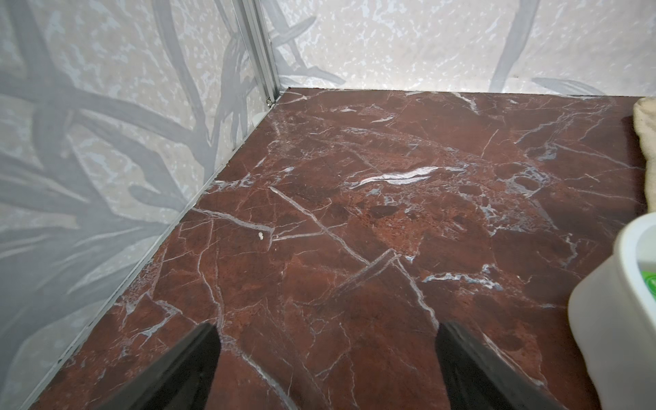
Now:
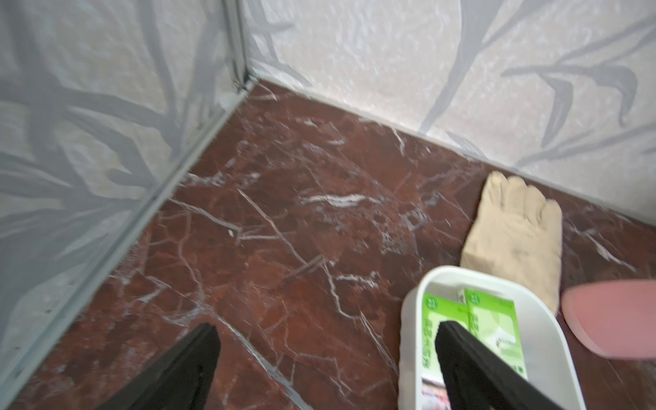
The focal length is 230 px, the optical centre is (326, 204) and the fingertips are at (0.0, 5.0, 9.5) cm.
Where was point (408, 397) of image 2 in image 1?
out of view
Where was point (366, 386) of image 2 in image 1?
out of view
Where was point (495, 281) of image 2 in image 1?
out of view
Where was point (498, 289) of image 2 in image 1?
out of view
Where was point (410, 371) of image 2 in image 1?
out of view
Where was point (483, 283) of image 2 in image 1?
out of view
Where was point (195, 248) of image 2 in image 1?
[217, 260]
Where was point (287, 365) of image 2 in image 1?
out of view
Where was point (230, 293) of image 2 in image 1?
[260, 316]
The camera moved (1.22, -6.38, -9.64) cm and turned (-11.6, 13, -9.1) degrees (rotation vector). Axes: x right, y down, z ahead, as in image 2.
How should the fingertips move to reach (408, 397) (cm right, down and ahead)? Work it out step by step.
Match in image 1: out of view, so can't triangulate
Estimated depth ~ 21.5 cm
Right of the camera ~ 7.8 cm
Down from the camera ~ 16.9 cm
Offset = (right, down, depth) - fingertips = (7.8, 16.9, 21.5) - (0.0, 5.0, 9.5) = (7.8, 11.9, 12.0) cm
Between the fingers? no
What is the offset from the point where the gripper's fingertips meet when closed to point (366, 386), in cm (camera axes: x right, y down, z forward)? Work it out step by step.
Match in image 1: out of view, so can't triangulate
Estimated depth ~ 24.7 cm
Right of the camera ~ 4.3 cm
Down from the camera ~ 18.4 cm
Offset = (right, down, depth) - fingertips = (4.3, 18.4, 24.7) - (0.0, 5.0, 9.5) = (4.3, 13.4, 15.2) cm
Between the fingers? no
